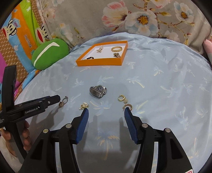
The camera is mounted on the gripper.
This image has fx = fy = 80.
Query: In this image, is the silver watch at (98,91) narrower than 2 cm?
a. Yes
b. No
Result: b.
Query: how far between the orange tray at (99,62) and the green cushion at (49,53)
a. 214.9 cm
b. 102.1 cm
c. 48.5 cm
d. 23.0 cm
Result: c.
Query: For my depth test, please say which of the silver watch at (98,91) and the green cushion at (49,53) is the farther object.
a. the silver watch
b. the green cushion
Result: b.
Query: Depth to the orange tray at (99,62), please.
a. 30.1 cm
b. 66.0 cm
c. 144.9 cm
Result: a.
